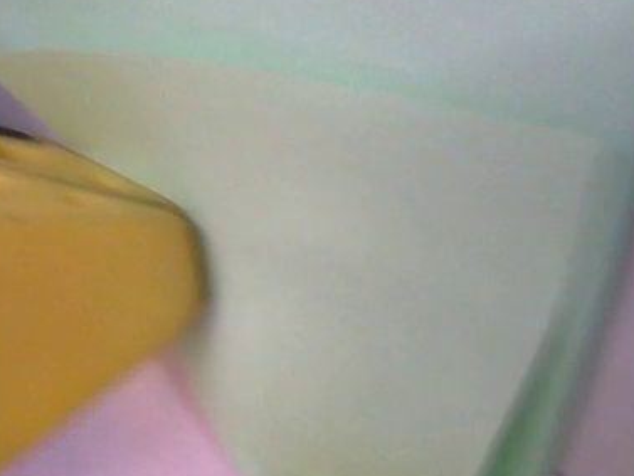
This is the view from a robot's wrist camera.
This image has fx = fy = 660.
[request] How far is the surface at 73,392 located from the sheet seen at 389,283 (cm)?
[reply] About 3.7 centimeters
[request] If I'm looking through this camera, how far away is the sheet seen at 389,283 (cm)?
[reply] About 6.8 centimeters
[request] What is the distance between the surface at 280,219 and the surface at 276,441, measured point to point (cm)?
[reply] About 3.1 centimeters
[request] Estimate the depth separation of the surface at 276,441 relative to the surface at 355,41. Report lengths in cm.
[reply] About 2.3 centimeters
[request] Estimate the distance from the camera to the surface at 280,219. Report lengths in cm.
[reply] About 7.6 centimeters
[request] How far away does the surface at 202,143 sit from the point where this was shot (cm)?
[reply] About 8.1 centimeters
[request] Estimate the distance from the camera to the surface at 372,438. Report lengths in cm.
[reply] About 7.5 centimeters
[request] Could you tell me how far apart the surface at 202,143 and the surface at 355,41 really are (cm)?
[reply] About 2.6 centimeters
